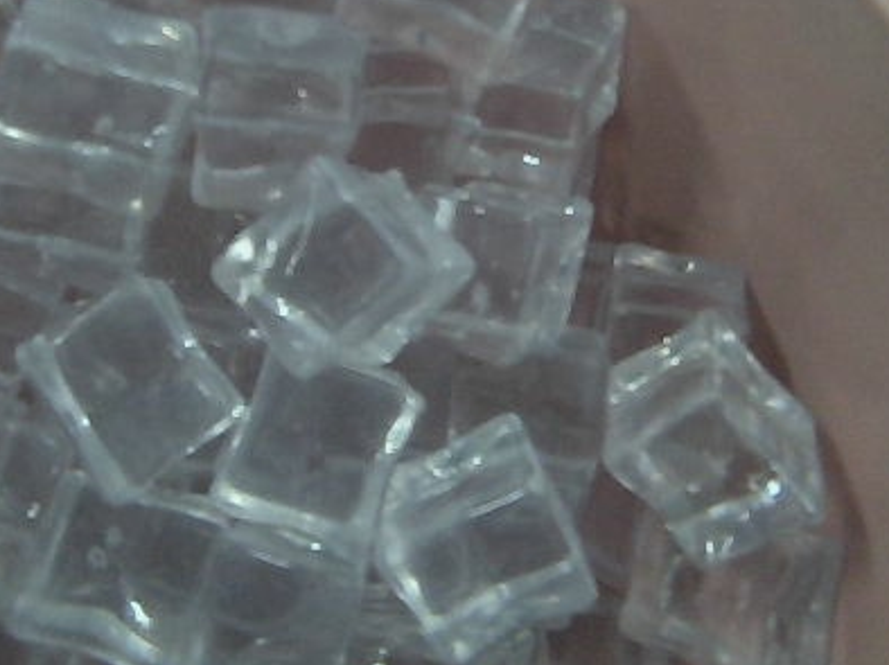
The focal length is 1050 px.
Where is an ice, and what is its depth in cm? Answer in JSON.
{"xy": [339, 273], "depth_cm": 14.4}
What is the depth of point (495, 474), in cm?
14.8
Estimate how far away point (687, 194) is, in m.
0.165
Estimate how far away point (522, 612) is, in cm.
14.8
